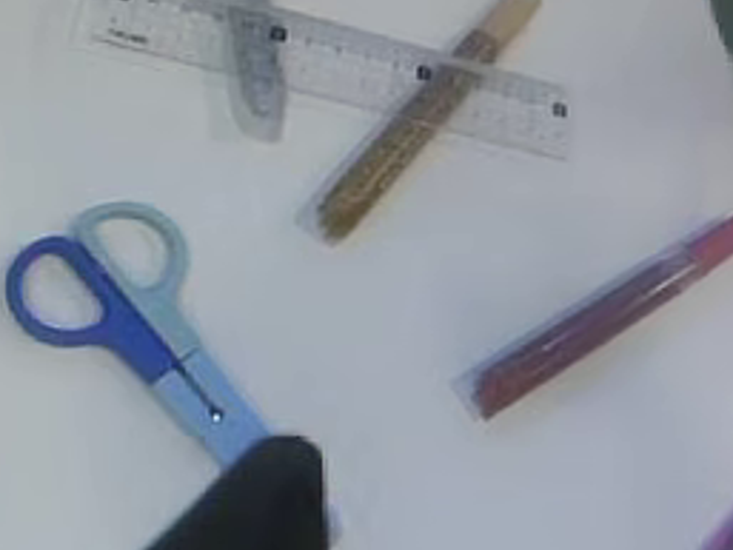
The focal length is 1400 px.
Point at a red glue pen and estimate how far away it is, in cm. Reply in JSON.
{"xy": [549, 351], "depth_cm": 45.2}
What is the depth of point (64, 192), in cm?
42.6
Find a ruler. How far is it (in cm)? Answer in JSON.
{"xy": [135, 9], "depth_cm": 45.0}
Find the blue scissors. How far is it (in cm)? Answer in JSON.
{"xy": [144, 323], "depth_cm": 41.2}
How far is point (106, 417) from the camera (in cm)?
40.3
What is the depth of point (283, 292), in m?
0.439
